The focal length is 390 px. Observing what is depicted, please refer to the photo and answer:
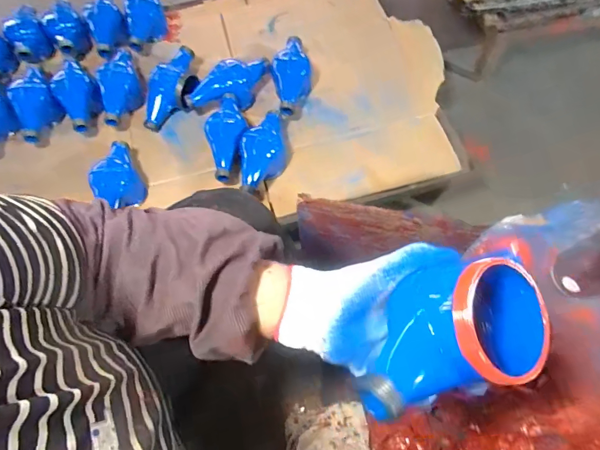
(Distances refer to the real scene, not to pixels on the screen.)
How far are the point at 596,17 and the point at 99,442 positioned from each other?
1247 millimetres

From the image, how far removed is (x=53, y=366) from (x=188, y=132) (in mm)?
692

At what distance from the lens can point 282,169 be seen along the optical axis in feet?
2.539

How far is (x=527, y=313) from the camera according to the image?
0.258 meters

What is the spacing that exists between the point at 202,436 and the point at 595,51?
1337mm

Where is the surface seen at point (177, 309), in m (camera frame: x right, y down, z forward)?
(-0.097, 0.067, 0.308)

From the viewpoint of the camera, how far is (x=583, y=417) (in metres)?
0.351

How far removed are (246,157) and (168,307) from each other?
0.449m

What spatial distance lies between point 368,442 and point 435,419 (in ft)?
0.418

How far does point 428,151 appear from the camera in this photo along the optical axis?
0.774 m

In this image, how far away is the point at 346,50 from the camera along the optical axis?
0.909 m

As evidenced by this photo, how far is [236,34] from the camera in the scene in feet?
3.176

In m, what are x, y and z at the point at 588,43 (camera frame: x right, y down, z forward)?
(0.762, -0.475, 1.028)

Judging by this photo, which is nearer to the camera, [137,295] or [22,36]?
[137,295]

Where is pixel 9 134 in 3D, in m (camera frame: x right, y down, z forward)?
(-0.618, -0.190, 0.860)

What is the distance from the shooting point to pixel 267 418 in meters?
0.721

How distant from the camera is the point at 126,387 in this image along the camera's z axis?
26.0 centimetres

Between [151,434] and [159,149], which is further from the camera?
[159,149]

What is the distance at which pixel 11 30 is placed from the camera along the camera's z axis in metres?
0.911

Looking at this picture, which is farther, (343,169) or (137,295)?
(343,169)

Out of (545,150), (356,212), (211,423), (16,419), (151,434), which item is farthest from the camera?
(545,150)

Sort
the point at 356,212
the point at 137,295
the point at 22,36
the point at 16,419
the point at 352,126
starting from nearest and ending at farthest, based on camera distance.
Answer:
the point at 16,419
the point at 137,295
the point at 356,212
the point at 352,126
the point at 22,36

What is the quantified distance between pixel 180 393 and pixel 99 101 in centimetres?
65.0
